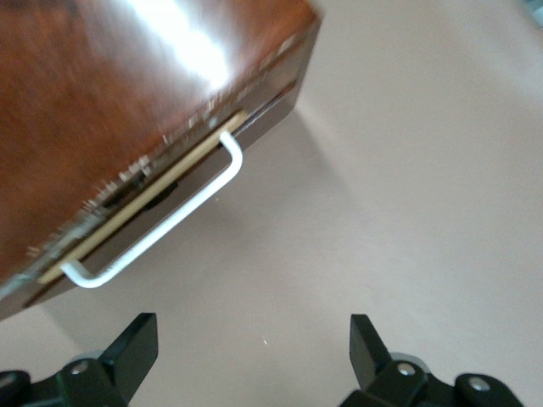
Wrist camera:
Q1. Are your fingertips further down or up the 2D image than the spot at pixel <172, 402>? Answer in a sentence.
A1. The fingertips are further up in the 2D image.

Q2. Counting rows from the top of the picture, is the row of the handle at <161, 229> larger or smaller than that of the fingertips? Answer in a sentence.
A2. The row number is smaller for the handle at <161, 229>.

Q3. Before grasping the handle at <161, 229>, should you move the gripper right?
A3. no

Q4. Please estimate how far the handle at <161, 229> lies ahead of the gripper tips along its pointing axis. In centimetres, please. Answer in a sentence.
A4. The fingertips would draw level with the handle at <161, 229> after a forward move of 9.3 cm.

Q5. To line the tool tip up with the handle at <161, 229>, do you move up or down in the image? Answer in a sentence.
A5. In the wrist camera frame, the gripper points at the handle at <161, 229> by going up.

